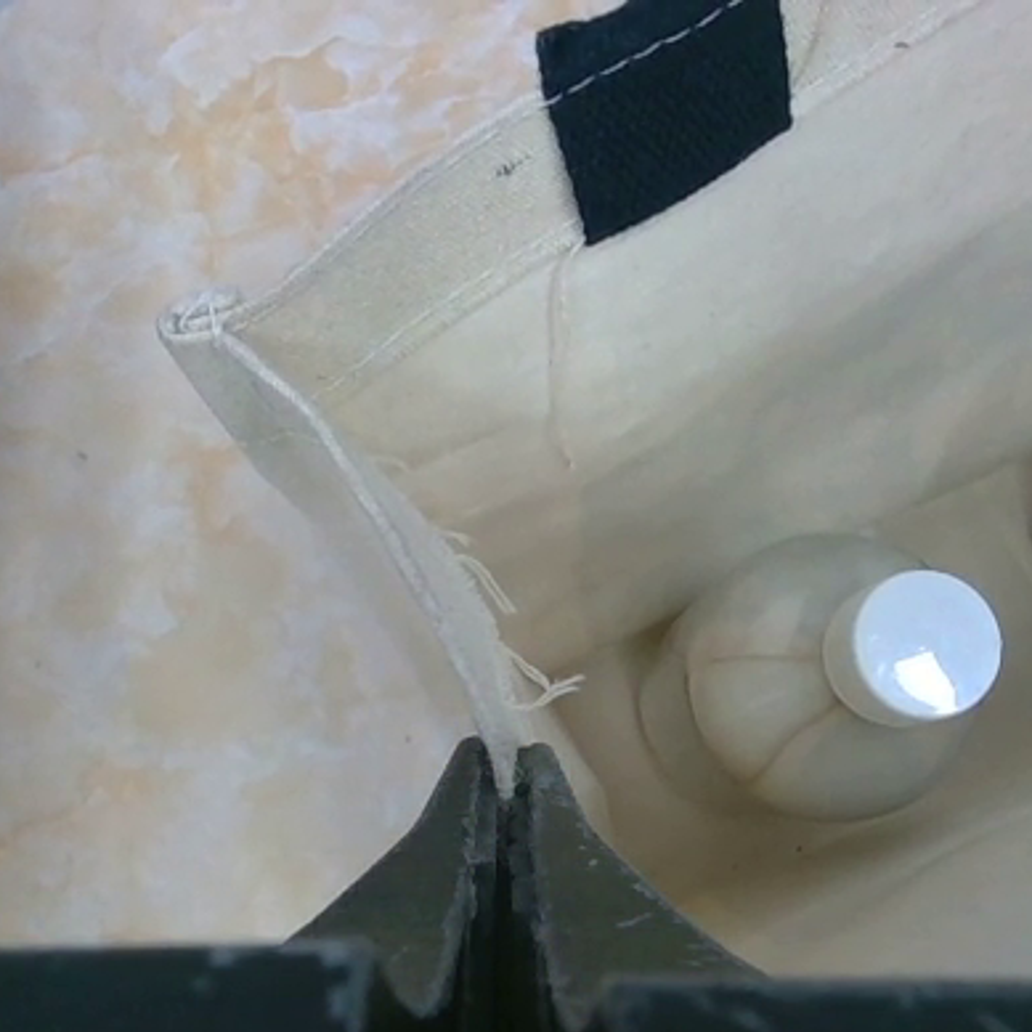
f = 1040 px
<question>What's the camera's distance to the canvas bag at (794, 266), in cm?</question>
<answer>21</answer>
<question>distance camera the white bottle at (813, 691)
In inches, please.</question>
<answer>9</answer>
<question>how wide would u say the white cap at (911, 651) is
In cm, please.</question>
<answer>3</answer>
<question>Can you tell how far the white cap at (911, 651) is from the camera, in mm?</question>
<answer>206</answer>
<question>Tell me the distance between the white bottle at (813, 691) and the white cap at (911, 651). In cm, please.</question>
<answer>4</answer>
